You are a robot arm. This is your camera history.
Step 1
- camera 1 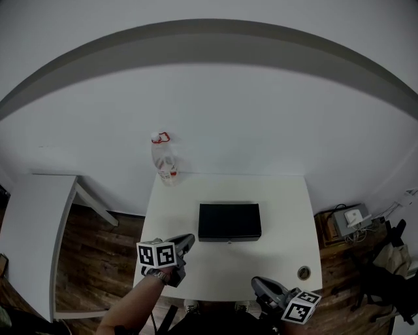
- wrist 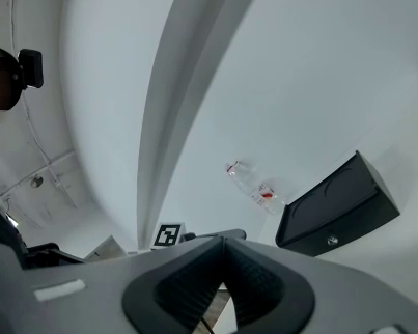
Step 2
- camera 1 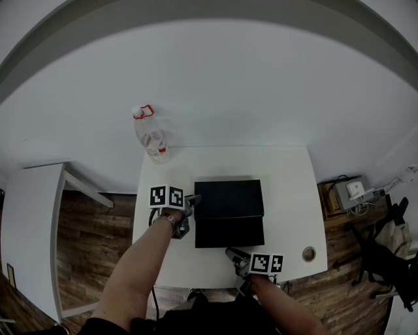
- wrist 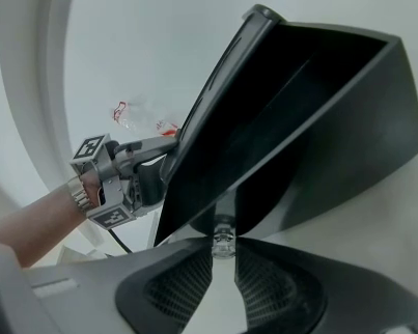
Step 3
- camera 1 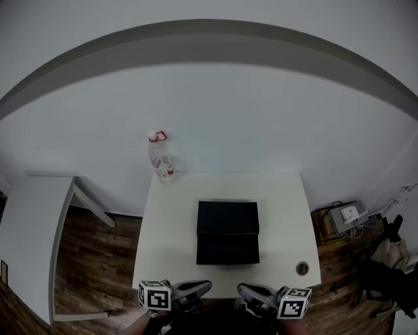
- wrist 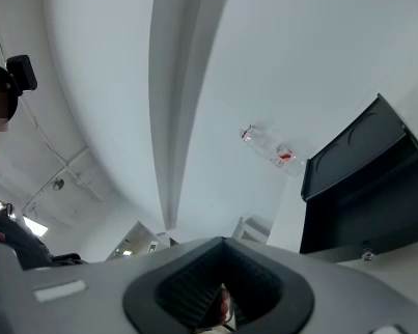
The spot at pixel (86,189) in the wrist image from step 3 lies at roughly 2322 millimeters from the camera.
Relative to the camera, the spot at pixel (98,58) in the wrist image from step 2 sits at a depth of 371 millimeters.
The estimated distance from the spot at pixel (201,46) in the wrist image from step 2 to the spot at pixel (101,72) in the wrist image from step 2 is 329 millimeters.
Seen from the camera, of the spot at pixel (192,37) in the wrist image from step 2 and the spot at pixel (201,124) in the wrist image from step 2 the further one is the spot at pixel (192,37) in the wrist image from step 2.
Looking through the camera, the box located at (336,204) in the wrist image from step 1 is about 233 millimeters away.
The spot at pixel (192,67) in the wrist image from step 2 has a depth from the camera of 402 millimeters.
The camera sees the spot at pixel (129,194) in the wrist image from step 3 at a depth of 2260 millimeters.
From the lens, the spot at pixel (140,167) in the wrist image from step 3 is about 1193 millimeters away.
